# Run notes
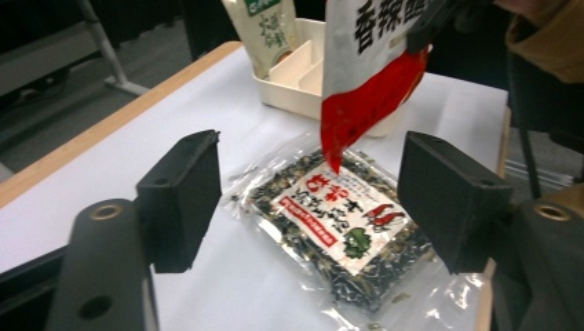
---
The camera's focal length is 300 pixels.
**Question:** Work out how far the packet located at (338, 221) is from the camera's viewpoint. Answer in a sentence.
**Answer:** The packet located at (338, 221) lies at roughly 12 in from the camera.

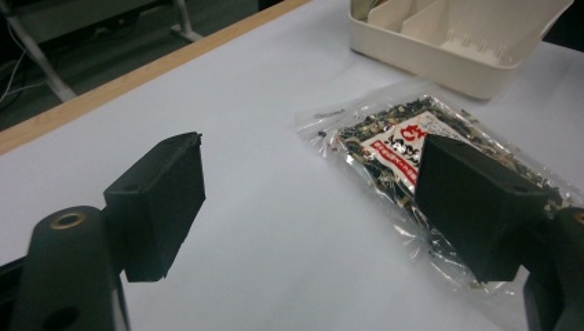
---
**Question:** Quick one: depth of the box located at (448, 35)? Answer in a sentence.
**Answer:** Relative to the camera, the box located at (448, 35) sits at a depth of 18 in.

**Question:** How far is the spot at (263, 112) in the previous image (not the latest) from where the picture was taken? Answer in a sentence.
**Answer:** The camera depth at the spot at (263, 112) in the previous image (not the latest) is 19 in.

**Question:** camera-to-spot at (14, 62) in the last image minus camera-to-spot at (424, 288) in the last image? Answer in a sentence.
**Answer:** The range offset of the spot at (14, 62) in the last image beyond the spot at (424, 288) in the last image is 54 in.

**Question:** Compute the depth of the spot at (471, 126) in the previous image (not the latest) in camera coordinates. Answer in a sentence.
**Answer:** The distance between the lens and the spot at (471, 126) in the previous image (not the latest) is 17 in.

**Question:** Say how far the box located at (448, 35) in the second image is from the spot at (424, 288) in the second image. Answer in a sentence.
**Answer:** The estimated distance from the spot at (424, 288) in the second image to the box located at (448, 35) in the second image is 16 in.

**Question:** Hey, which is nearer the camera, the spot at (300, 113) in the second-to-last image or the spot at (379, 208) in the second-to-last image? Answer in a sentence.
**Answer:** Between the spot at (300, 113) in the second-to-last image and the spot at (379, 208) in the second-to-last image, the one closer to the camera is the spot at (379, 208) in the second-to-last image.

